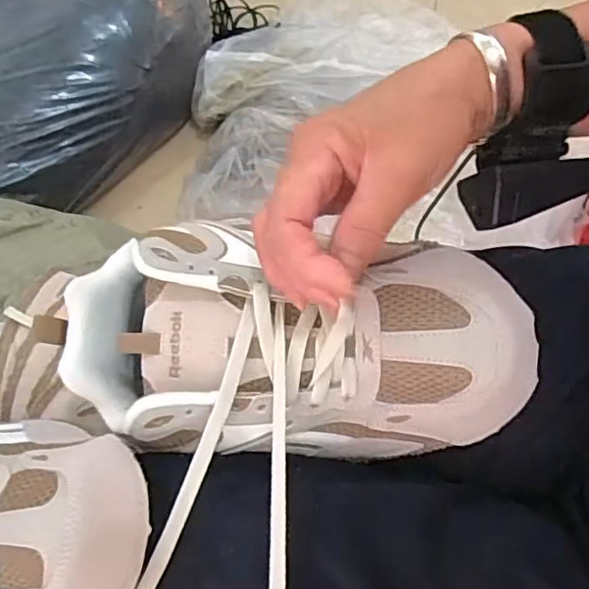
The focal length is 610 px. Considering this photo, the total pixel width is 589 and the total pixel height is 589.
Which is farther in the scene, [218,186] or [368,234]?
[218,186]

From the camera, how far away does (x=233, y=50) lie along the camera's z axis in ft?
2.84

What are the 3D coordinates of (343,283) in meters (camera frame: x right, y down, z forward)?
(0.021, -0.005, 0.264)

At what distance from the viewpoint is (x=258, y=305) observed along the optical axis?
306 mm

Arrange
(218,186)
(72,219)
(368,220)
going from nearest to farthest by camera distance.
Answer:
(368,220)
(72,219)
(218,186)

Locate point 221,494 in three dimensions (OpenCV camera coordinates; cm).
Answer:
(-3.6, 9.9, 30.0)

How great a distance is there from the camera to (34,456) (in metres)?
0.33

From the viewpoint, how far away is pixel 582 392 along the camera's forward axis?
0.31 meters

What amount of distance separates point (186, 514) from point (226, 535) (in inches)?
0.87

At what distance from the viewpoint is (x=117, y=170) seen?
0.87 m

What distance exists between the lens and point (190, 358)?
31.1cm

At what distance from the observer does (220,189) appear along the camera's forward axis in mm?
805

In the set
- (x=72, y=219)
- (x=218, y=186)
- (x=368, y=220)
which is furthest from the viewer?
(x=218, y=186)

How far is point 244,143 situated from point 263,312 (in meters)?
0.54

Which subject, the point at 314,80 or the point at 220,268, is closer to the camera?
the point at 220,268

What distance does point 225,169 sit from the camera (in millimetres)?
795

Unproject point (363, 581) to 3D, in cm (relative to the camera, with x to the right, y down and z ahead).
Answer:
(3.1, 13.1, 27.7)

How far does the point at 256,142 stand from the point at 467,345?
57.7 cm

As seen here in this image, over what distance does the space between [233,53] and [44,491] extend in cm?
71.8

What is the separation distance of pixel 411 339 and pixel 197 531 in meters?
0.14

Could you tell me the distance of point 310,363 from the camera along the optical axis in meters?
0.30

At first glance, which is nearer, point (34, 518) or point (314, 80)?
point (34, 518)
